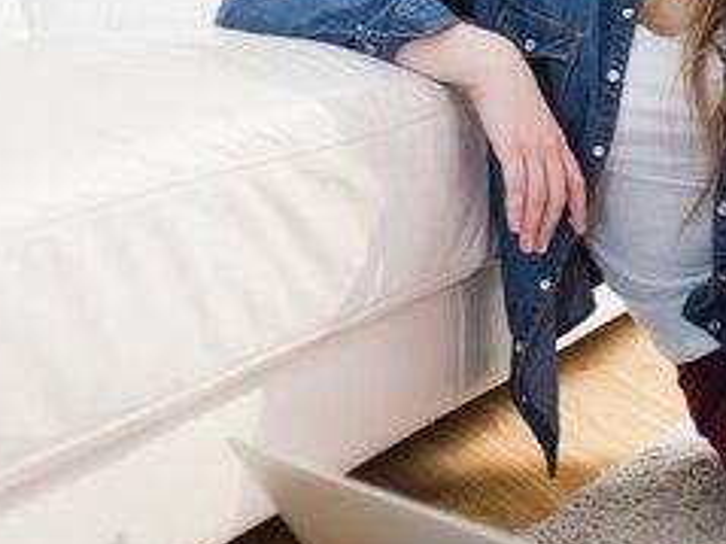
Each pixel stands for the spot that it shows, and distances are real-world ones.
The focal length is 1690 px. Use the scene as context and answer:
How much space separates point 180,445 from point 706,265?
0.59m

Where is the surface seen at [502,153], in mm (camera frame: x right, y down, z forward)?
(129, -110, 1580)

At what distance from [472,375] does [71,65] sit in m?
0.57

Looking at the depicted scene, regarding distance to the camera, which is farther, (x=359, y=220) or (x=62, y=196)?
(x=359, y=220)

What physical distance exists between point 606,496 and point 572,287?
226 mm

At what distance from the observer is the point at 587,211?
1.67 meters

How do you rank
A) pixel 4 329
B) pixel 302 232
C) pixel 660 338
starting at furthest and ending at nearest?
pixel 660 338
pixel 302 232
pixel 4 329

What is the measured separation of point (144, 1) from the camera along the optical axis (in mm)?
2027

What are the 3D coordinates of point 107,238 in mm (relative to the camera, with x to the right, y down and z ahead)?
(-186, -24, 1224)

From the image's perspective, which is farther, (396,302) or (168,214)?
(396,302)

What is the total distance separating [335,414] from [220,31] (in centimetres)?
42

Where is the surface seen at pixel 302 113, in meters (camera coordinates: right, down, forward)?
(-0.05, -0.14, 1.45)

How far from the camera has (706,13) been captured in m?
1.62

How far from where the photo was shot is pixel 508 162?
158 cm

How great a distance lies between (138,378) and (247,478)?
256 millimetres

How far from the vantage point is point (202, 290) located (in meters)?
1.32

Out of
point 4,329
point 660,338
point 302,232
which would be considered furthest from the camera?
point 660,338

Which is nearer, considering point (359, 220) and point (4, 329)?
point (4, 329)

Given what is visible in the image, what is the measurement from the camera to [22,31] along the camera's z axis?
193cm

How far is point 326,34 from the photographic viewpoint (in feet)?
5.49

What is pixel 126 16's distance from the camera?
6.61ft

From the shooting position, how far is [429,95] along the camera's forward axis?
1.61m

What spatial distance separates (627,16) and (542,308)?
0.96ft
